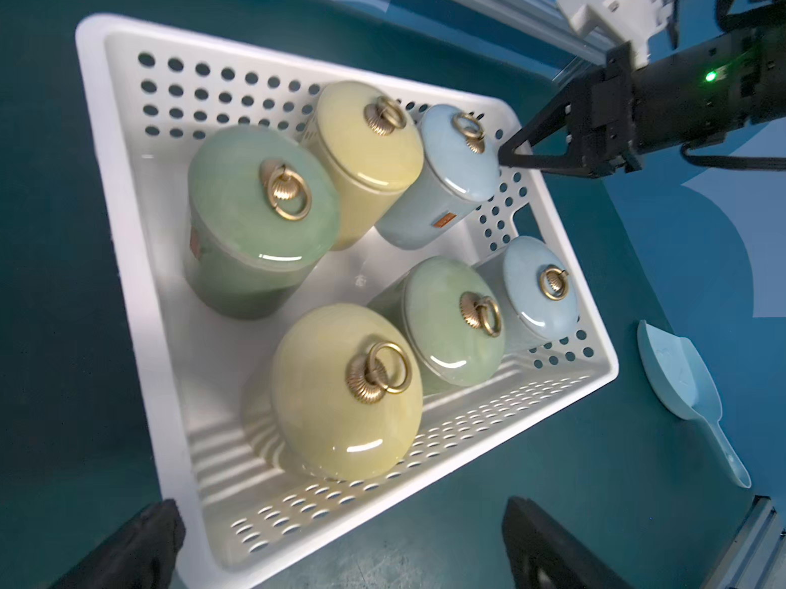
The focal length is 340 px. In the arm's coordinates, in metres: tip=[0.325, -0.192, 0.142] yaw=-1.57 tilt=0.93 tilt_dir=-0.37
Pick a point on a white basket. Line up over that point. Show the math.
White basket: pixel (261, 514)
Where the gripper would land: (251, 476)
Error right in the image ~ 0.003 m
Error up in the image ~ -0.017 m
Image right, in the arm's axes = (cos(yaw), sin(yaw)) = (cos(-1.57), sin(-1.57)) = (0.001, -1.000)
Image up, in the arm's axes = (-sin(yaw), cos(yaw)) = (1.000, 0.001)
Move = error right * image right + error up * image up = 0.003 * (0.001, -1.000) + (-0.017) * (1.000, 0.001) = (-0.017, -0.003) m
New position = tip + move = (0.325, -0.192) + (-0.017, -0.003) = (0.308, -0.195) m
Distance to move = sqrt((-0.017)**2 + (-0.003)**2) = 0.017 m
Lined up already (within 0.02 m)? 0.017 < 0.02, so yes
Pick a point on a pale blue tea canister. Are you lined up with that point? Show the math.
Pale blue tea canister: pixel (452, 188)
Where the gripper would land: (251, 476)
Error right in the image ~ 0.108 m
Error up in the image ~ 0.178 m
Image right, in the arm's axes = (cos(yaw), sin(yaw)) = (cos(-1.57), sin(-1.57)) = (0.001, -1.000)
Image up, in the arm's axes = (-sin(yaw), cos(yaw)) = (1.000, 0.001)
Move = error right * image right + error up * image up = 0.108 * (0.001, -1.000) + 0.178 * (1.000, 0.001) = (0.178, -0.108) m
New position = tip + move = (0.325, -0.192) + (0.178, -0.108) = (0.503, -0.300) m
Distance to move = sqrt(0.178**2 + (-0.108)**2) = 0.208 m
Lined up (within 0.02 m)? 0.208 >= 0.02, so no
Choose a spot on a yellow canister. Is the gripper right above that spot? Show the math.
Yellow canister: pixel (362, 136)
Where the gripper would land: (251, 476)
Error right in the image ~ 0.028 m
Error up in the image ~ 0.177 m
Image right, in the arm's axes = (cos(yaw), sin(yaw)) = (cos(-1.57), sin(-1.57)) = (0.001, -1.000)
Image up, in the arm's axes = (-sin(yaw), cos(yaw)) = (1.000, 0.001)
Move = error right * image right + error up * image up = 0.028 * (0.001, -1.000) + 0.177 * (1.000, 0.001) = (0.177, -0.028) m
New position = tip + move = (0.325, -0.192) + (0.177, -0.028) = (0.502, -0.220) m
Distance to move = sqrt(0.177**2 + (-0.028)**2) = 0.179 m
Lined up (within 0.02 m)? 0.179 >= 0.02, so no
